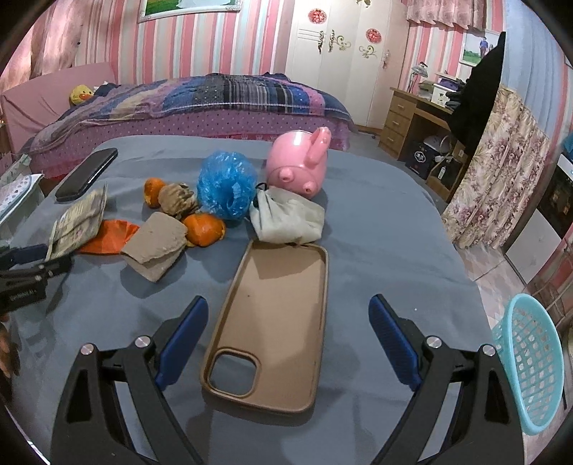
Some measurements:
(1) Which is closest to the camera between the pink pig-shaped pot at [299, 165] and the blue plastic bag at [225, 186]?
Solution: blue plastic bag
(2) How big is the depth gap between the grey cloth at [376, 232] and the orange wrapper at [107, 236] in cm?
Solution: 7.3
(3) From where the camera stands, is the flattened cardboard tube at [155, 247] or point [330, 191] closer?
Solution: flattened cardboard tube at [155, 247]
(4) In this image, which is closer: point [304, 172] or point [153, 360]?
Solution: point [153, 360]
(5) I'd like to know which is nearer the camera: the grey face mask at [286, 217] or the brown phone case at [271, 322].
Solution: brown phone case
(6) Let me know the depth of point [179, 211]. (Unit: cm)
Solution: 20.6
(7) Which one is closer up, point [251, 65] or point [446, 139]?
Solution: point [446, 139]
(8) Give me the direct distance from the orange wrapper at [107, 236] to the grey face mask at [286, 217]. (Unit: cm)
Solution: 19.5
